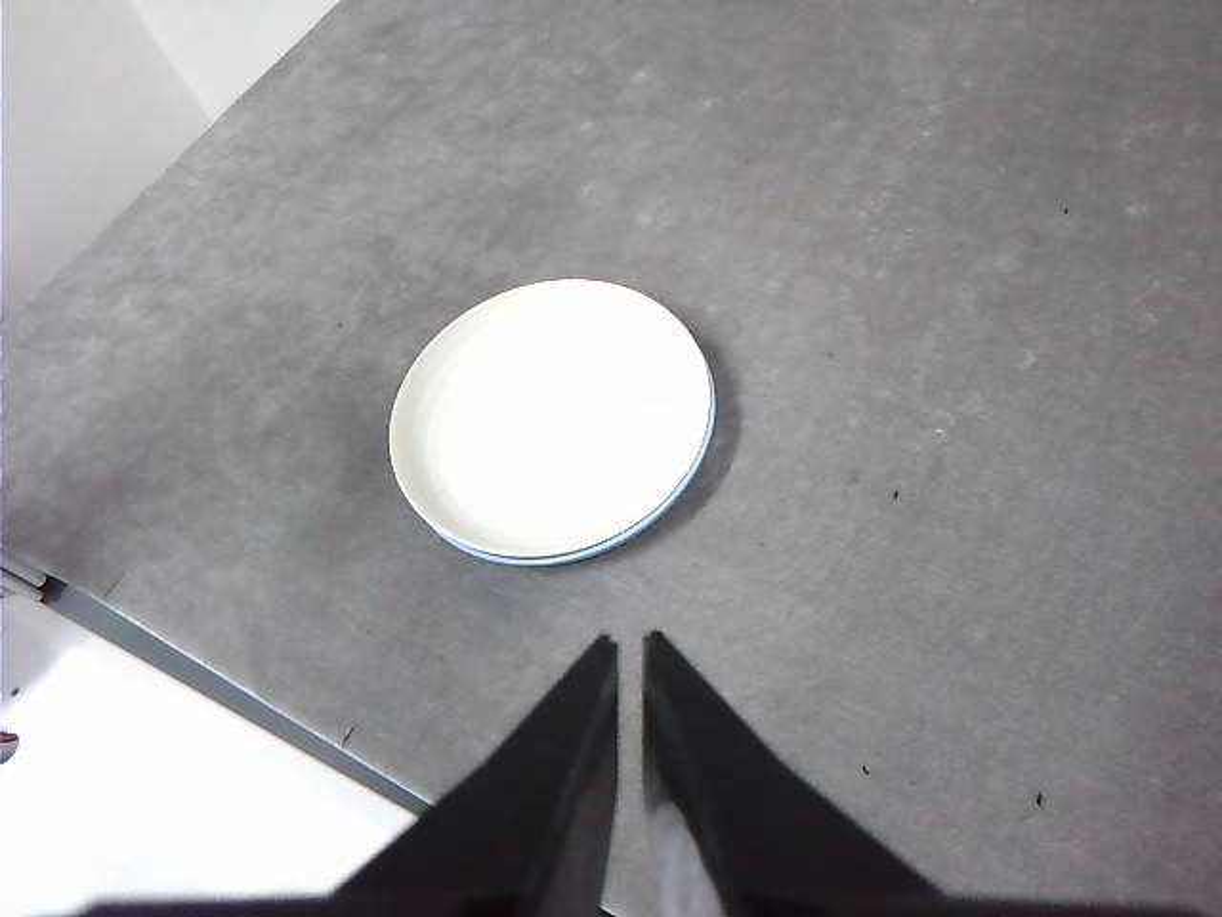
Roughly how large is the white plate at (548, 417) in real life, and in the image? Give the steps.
Actual span ≈ 20.3 cm
Edges: (439, 534), (665, 307)
Span in pixels = sqrt((665 - 439)^2 + (534 - 307)^2) = 320 px
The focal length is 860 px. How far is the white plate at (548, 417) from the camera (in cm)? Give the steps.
Depth = focal length * actual span / span in pixels = 860 * 20.3 / 320 = 54.6 cm
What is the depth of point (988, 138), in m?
0.608
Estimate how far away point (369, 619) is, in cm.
51.7
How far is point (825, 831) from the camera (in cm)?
7.4
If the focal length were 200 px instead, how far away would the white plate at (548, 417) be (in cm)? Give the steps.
Depth = focal length * actual span / span in pixels = 200 * 20.3 / 320 = 12.7 cm
